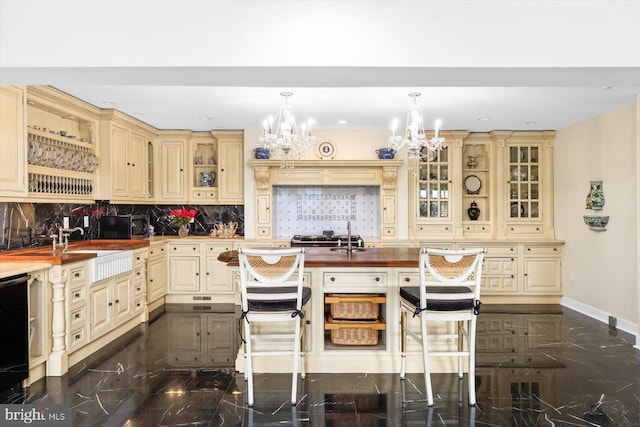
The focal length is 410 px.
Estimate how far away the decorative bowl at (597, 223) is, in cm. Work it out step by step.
Opposite edges: (583, 221), (608, 222)
Real size ≈ 29.7 cm
Size in pixels = sqrt((608 - 583)^2 + (222 - 221)^2) = 25 px
Depth = focal length * real size / size in pixels = 410 * 29.7 / 25 = 487.1 cm
